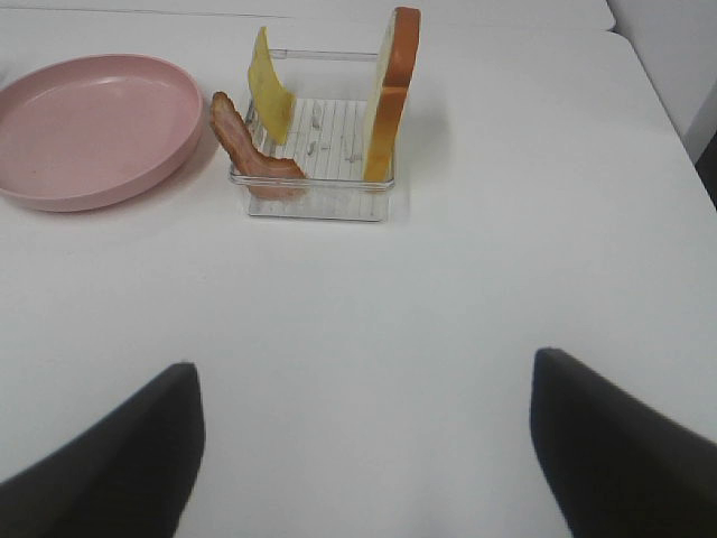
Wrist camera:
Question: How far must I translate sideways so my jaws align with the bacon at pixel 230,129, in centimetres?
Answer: Left by 9.2 centimetres.

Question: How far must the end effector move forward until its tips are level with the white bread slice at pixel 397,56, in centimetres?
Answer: 32.9 centimetres.

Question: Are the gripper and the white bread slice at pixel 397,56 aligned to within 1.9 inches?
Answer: Nope.

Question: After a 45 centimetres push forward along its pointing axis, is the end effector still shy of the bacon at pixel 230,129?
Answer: Nope.

